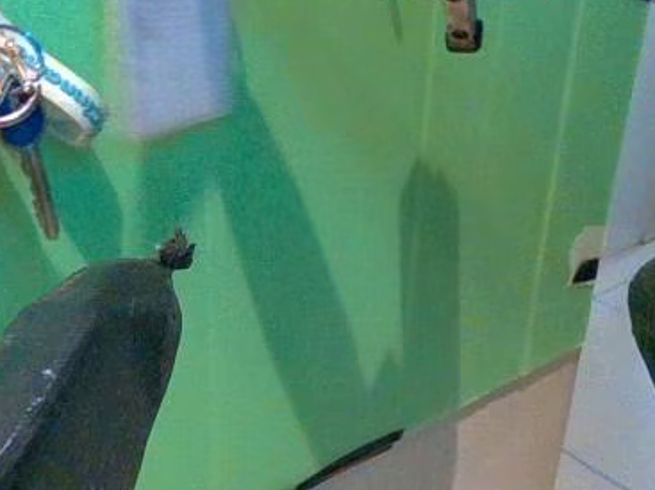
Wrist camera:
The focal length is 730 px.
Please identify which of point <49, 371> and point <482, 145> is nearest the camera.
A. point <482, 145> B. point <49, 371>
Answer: B.
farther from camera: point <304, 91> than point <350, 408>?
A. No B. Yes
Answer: A.
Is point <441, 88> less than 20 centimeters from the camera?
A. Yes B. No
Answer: B.
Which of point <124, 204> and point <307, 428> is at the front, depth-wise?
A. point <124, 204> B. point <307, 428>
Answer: A.
